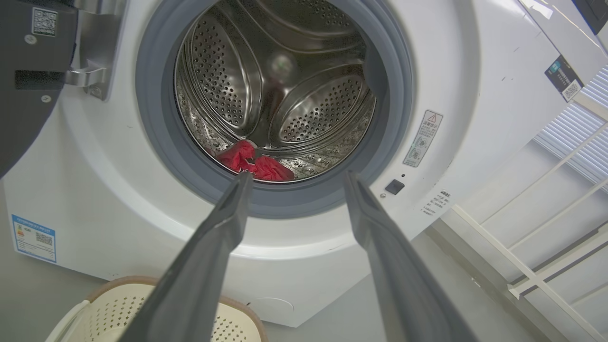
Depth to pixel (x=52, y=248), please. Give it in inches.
15.3in
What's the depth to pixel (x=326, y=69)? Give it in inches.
25.0in
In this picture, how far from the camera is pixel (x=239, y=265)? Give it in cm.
42.3cm
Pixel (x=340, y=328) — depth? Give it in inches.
26.6in
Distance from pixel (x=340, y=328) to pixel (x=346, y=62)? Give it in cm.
75.7cm
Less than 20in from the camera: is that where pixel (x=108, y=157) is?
yep
